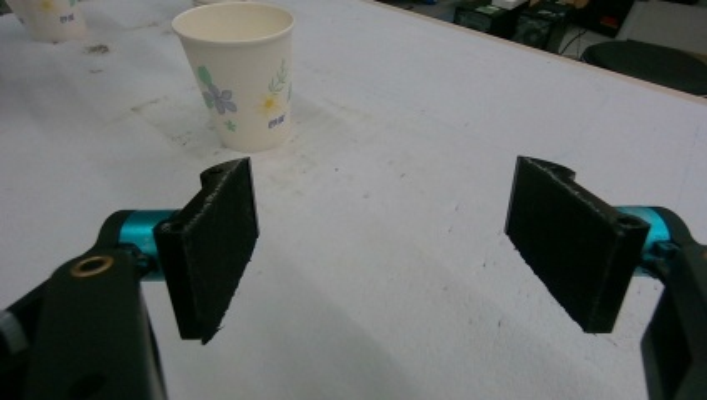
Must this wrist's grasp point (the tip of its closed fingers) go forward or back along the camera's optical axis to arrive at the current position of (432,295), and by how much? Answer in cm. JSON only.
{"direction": "forward", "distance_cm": 6.4}

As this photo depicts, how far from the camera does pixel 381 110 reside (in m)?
0.300

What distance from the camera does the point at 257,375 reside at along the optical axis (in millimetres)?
148

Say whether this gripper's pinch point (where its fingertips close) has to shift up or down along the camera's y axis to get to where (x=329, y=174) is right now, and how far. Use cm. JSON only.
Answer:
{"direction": "up", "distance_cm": 2.3}

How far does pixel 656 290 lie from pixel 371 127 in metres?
0.200

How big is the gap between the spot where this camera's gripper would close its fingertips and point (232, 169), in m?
0.046

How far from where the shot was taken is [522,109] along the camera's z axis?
311 millimetres

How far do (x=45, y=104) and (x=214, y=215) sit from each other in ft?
1.020

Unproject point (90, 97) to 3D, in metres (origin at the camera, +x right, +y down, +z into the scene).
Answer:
(-0.221, -0.086, 0.303)

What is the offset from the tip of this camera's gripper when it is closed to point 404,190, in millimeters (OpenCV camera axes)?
(24, -12, 118)

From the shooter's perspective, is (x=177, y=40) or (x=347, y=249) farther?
(x=177, y=40)

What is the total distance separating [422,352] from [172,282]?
11.7cm

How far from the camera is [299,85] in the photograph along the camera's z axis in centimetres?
32.8

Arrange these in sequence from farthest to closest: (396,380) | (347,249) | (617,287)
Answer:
(347,249)
(396,380)
(617,287)

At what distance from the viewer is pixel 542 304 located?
0.576 ft

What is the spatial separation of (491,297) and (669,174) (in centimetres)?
18.5

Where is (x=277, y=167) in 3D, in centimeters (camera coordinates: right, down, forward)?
(-5.1, -2.1, 24.4)

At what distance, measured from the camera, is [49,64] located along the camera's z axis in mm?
345

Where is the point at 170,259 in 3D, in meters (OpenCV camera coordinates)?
(-0.037, 0.012, 0.073)

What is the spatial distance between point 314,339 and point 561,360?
0.108 meters

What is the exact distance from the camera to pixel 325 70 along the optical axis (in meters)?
0.352

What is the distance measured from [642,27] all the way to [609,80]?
144.4 cm

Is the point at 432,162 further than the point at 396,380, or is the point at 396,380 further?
the point at 432,162

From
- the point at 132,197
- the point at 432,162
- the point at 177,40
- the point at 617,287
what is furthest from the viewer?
the point at 177,40

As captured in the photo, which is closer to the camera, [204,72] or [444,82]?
[204,72]

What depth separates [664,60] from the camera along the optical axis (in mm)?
952

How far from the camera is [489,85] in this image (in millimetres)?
340
